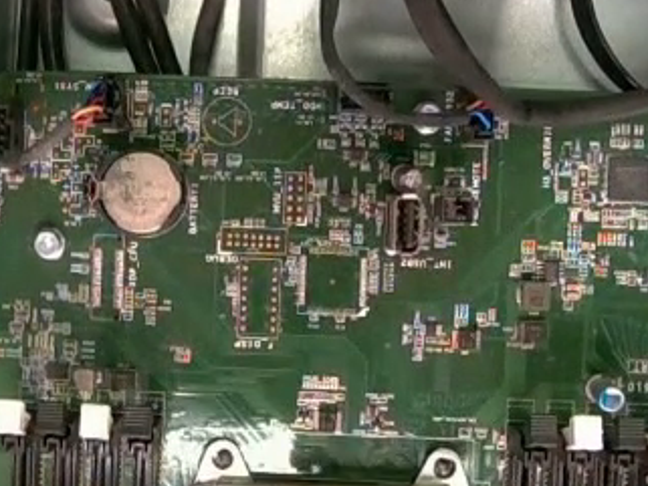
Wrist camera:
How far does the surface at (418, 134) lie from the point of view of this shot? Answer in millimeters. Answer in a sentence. It's 203 millimetres away.
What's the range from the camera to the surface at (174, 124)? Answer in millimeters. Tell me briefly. Around 200 millimetres.
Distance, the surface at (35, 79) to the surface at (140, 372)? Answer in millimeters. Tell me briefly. approx 79 millimetres
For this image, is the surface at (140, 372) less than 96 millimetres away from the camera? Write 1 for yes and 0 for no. 0
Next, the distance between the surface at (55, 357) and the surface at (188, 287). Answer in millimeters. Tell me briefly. Best guess: 39 millimetres.
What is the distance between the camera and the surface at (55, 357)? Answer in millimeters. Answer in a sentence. I'd estimate 201 millimetres.
